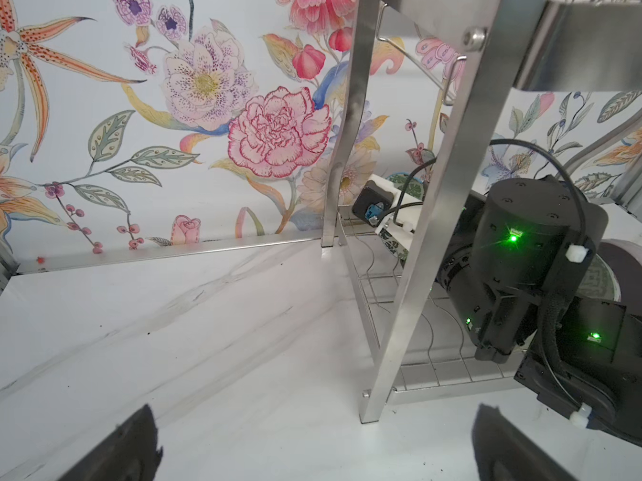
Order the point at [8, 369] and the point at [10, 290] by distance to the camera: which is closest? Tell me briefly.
The point at [8, 369] is closest.
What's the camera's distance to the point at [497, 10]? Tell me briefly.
12.2 cm or so.
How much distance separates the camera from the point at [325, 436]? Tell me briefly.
Around 34.4 cm.
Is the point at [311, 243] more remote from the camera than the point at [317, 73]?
yes
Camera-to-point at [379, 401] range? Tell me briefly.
32.5 cm from the camera.
